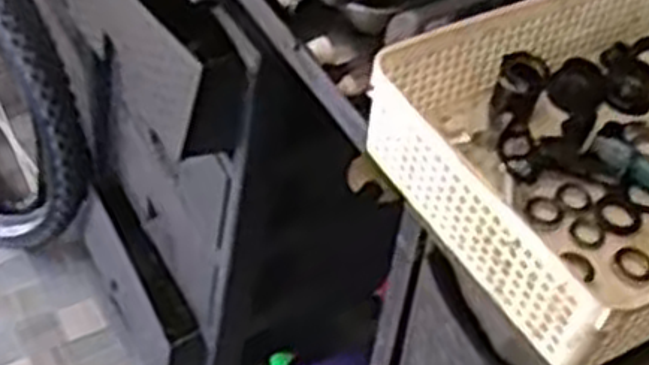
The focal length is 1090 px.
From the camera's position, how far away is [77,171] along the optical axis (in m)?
1.551

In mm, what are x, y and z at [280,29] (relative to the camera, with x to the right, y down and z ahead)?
(-37, -129, 911)

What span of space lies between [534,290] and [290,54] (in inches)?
13.08

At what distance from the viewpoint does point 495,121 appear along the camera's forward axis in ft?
2.649

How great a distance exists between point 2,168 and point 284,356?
0.788 meters

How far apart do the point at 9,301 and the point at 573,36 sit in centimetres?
117.1

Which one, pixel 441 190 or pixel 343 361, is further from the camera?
pixel 343 361

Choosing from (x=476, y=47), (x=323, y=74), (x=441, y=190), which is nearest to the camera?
(x=441, y=190)

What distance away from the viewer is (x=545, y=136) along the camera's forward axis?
81.0 centimetres

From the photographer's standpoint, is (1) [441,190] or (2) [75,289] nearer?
(1) [441,190]

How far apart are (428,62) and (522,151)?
0.304ft

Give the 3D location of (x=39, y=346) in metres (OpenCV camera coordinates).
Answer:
(-0.442, 0.254, 1.697)

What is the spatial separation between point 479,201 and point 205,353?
2.617 feet

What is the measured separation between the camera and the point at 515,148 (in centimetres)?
77.7

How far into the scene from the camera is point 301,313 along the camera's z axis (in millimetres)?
1423

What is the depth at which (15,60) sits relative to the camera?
142.7 centimetres

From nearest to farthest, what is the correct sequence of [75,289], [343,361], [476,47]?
[476,47], [343,361], [75,289]

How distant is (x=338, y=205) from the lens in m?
1.300

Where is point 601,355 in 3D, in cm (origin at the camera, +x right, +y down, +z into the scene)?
(16.9, 10.5, 67.3)

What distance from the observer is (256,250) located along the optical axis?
1.311 meters

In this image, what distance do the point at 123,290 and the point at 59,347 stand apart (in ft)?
0.514

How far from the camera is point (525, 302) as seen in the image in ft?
2.215

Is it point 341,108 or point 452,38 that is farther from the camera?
point 341,108
